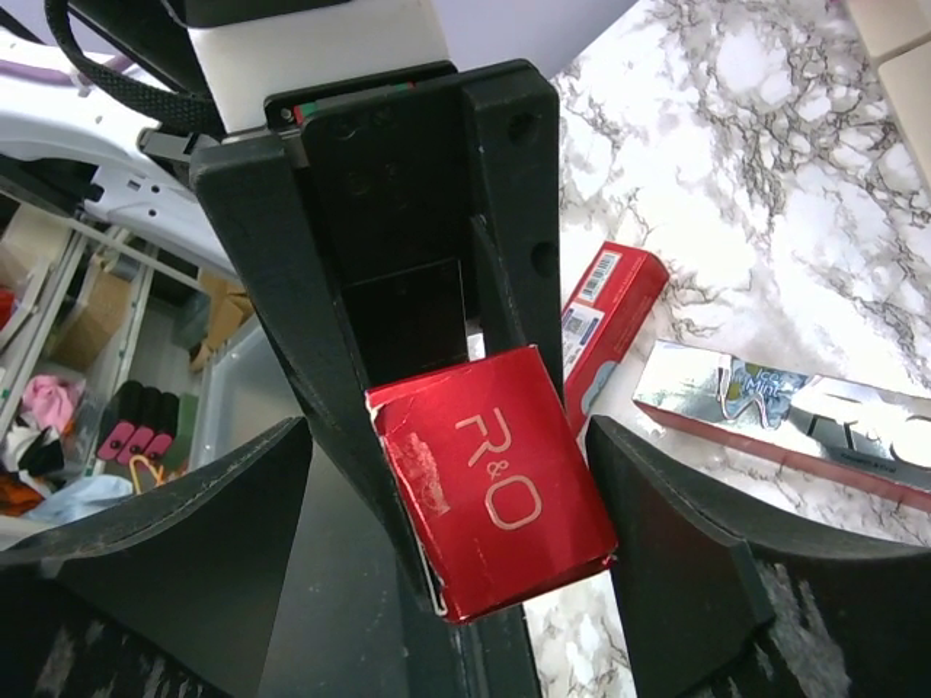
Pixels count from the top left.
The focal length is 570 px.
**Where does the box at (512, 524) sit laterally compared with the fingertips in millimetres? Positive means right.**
14

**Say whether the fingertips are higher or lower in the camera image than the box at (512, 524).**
higher

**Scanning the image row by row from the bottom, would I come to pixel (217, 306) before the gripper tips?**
no

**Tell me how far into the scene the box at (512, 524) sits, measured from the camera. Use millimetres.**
113

